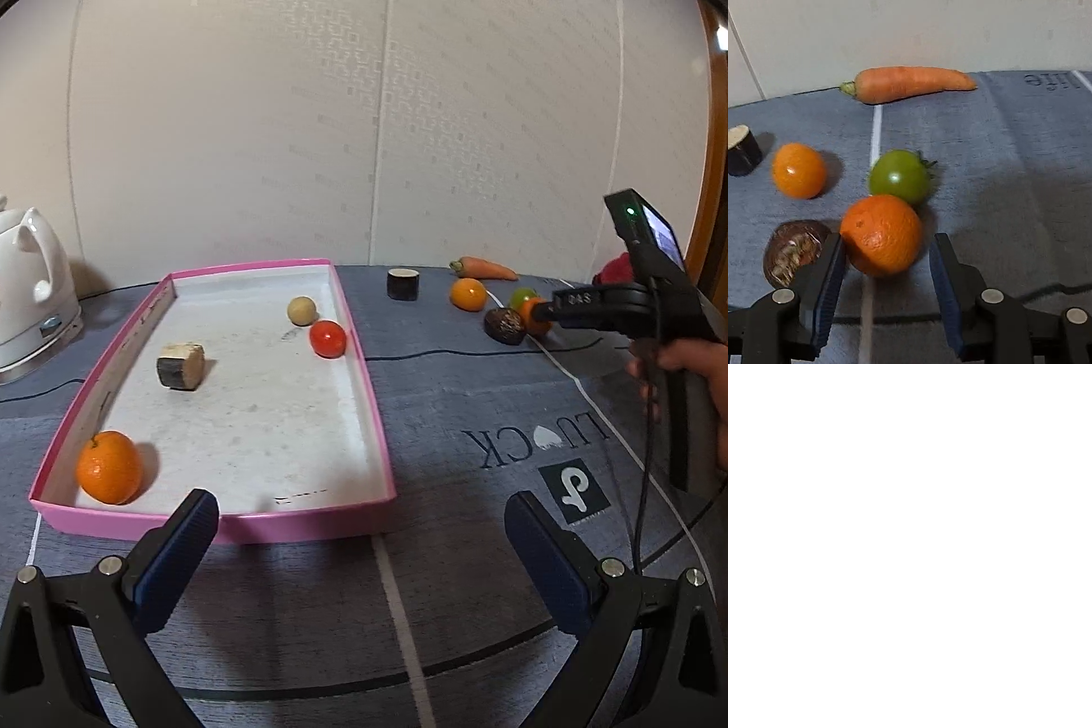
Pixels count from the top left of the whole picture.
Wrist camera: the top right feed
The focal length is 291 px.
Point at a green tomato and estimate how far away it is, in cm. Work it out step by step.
Location: (899, 177)
Opposite edges: (871, 167), (930, 182)
Size in pixels = √((930 − 871)² + (182 − 167)²) = 61 px
Real size ≈ 3.2 cm
Depth = focal length × real size / size in pixels = 291 × 3.2 / 61 = 15.3 cm
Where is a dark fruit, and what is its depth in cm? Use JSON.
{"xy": [795, 252], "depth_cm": 13.0}
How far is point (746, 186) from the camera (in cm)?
19.9
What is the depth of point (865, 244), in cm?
12.0
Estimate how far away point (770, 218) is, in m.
0.174
